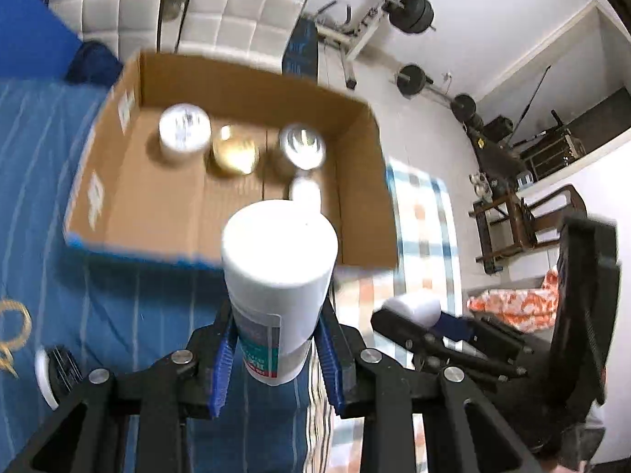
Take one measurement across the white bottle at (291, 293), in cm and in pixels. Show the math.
Actual size: about 3.2 cm
Edges: (228, 293), (327, 293)
Size in pixels = 327 - 228 = 99 px
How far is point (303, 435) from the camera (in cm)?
29.3
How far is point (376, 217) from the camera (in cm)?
32.6
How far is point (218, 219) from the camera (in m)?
0.347
